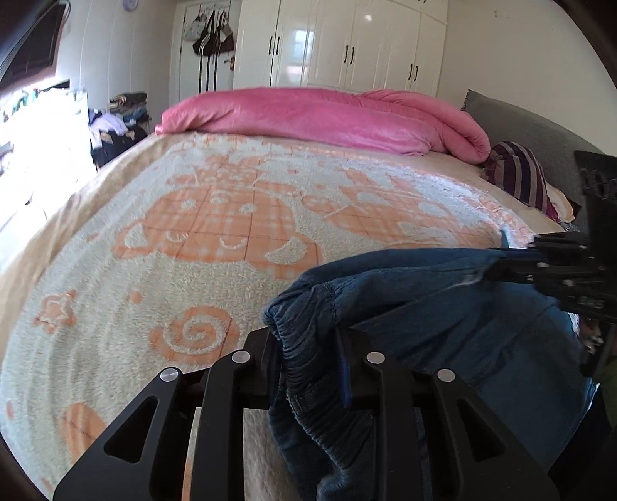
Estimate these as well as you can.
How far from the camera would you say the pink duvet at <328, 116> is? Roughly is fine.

68 cm

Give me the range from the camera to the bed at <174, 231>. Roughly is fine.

26 cm

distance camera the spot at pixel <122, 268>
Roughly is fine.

20 cm

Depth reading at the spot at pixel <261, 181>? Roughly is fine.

39 cm

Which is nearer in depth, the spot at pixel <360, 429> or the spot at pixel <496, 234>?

The spot at pixel <360, 429>

